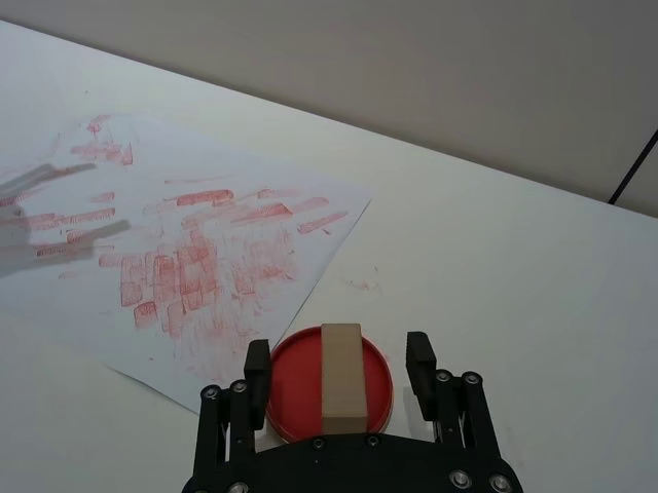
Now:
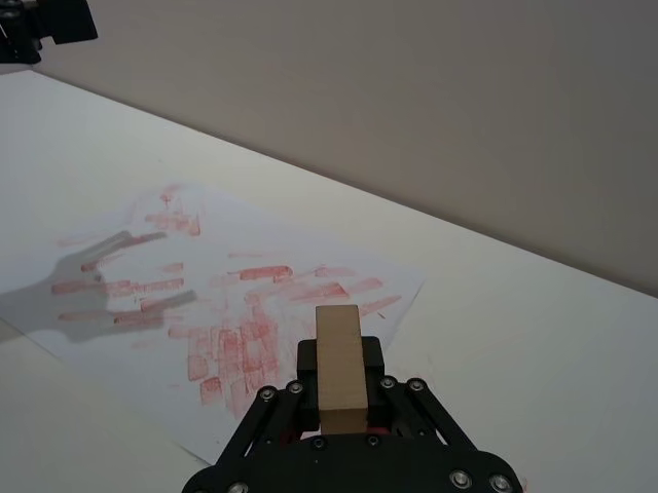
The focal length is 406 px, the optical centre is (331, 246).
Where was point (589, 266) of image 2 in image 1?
[539, 176]
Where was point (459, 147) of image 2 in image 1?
[405, 56]
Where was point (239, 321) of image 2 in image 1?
[175, 247]
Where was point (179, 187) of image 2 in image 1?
[108, 117]
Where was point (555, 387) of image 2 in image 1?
[500, 288]
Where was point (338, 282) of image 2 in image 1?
[282, 203]
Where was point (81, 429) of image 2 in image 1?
[3, 362]
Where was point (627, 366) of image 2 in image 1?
[570, 264]
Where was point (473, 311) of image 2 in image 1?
[421, 223]
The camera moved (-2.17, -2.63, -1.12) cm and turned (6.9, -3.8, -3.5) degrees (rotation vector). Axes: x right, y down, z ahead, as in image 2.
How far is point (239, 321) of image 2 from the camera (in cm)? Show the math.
Same point in image 1: (175, 247)
Lens distortion: small
Without the rotation = (175, 247) rotated by (-6.9, 3.8, 3.5) degrees = (203, 287)
Shift in x = 203 - 239 = -36 px
Pixels from centre = 203 - 331 = -128 px
Depth = (focal length · move right - pixels from centre · move ahead) / shift = (406 · (-2.17) - (-128) · (-1.12)) / (-36) = (-881.02 - 143.36) / (-36) = -1024.38 / (-36) = 28.5 cm
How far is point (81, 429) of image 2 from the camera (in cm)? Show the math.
Same point in image 1: (3, 362)
Lens distortion: small
Without the rotation = (3, 362) rotated by (-6.9, 3.8, 3.5) degrees = (26, 390)
Shift in x = 26 - 81 = -55 px
Pixels from centre = 26 - 331 = -305 px
Depth = (focal length · move right - pixels from centre · move ahead) / shift = (406 · (-2.17) - (-305) · (-1.12)) / (-55) = (-881.02 - 341.6) / (-55) = -1222.62 / (-55) = 22.2 cm
